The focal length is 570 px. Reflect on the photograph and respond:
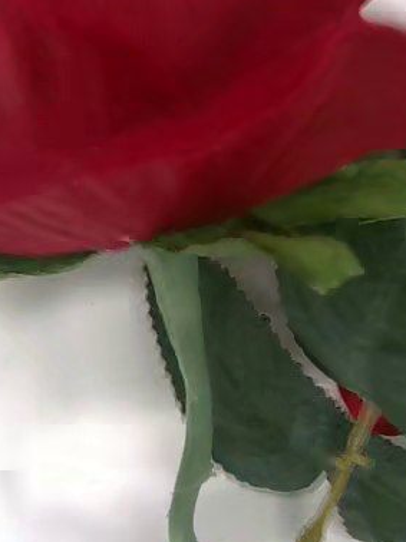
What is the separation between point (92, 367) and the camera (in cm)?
11.6

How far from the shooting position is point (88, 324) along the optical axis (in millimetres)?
113

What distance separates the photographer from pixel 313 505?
140mm

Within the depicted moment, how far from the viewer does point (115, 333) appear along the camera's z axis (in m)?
0.114

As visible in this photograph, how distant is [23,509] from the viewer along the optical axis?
126mm

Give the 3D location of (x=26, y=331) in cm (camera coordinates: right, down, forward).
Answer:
(-3.4, 1.2, 11.1)

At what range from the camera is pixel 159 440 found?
0.126m

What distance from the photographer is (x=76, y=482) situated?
0.126m

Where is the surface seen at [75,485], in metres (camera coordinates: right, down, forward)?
(-0.027, 0.046, 0.126)

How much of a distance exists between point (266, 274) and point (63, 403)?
0.161 feet

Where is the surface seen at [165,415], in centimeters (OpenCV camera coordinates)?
(-0.8, 3.1, 12.3)

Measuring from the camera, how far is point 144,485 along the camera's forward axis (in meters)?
0.129

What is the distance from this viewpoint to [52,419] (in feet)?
0.391
